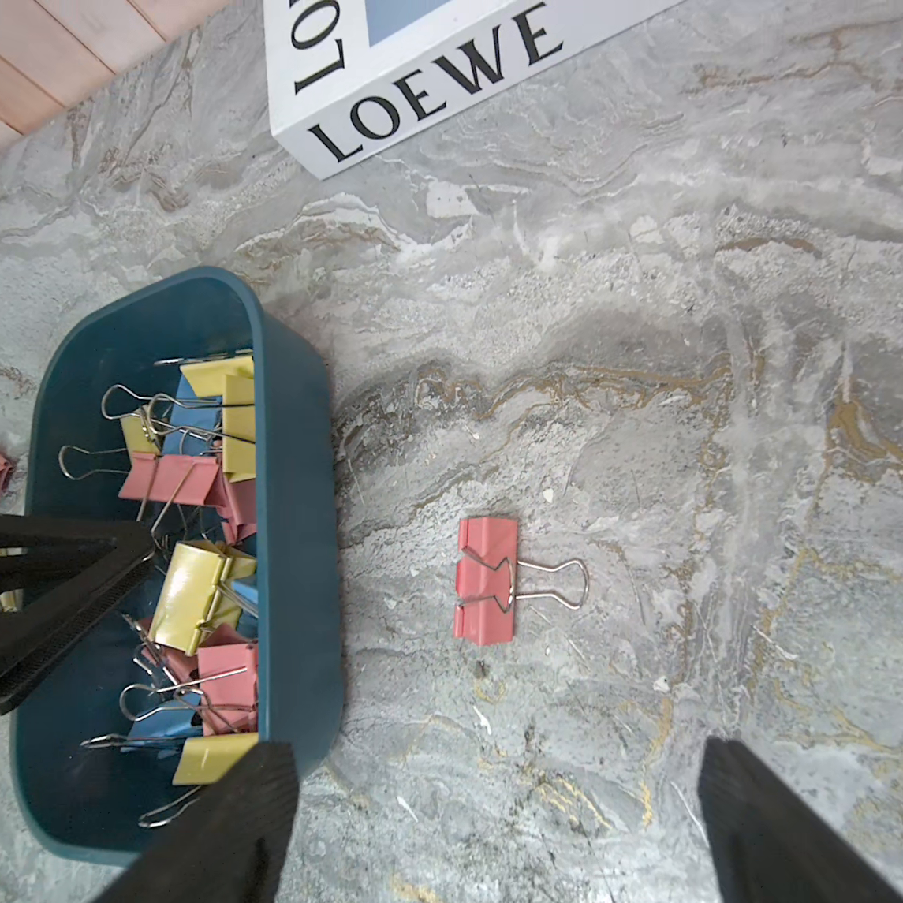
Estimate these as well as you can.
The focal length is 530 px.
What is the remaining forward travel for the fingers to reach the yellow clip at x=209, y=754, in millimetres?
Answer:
Estimated 111 mm.
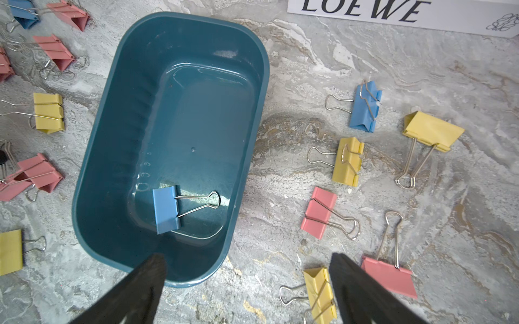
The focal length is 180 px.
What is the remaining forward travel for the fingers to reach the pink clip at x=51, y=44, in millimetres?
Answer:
Estimated 243 mm.
